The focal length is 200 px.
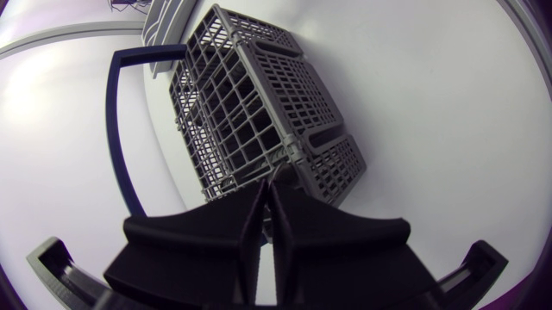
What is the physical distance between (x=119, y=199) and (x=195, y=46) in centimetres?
61.8

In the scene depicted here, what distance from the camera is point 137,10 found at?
966 millimetres

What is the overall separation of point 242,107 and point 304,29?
0.520 ft

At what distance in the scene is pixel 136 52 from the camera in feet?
0.48

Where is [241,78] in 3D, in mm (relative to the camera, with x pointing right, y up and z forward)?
(-20, 47, 141)

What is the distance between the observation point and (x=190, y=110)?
0.674 ft

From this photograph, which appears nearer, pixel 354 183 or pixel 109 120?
pixel 109 120

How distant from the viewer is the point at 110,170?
0.53 m

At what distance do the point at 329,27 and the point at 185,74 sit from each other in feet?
0.59

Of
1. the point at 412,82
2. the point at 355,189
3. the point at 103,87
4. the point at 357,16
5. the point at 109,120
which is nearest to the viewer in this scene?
the point at 109,120

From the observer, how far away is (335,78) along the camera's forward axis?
213 millimetres

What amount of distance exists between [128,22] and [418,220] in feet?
3.83

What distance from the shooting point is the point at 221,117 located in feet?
0.58

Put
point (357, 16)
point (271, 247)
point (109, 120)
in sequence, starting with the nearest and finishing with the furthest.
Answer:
point (109, 120), point (357, 16), point (271, 247)

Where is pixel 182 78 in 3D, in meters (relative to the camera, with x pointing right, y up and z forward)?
(-0.104, 0.075, 0.214)

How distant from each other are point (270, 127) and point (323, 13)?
0.18 m

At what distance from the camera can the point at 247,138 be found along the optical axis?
0.16 m

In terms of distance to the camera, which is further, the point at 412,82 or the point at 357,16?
the point at 357,16

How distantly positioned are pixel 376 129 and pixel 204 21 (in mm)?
213

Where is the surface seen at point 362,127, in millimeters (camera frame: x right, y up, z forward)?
(107, 14, 203)

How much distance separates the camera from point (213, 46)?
17.6 cm

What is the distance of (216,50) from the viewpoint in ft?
0.52

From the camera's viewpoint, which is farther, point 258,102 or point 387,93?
point 387,93
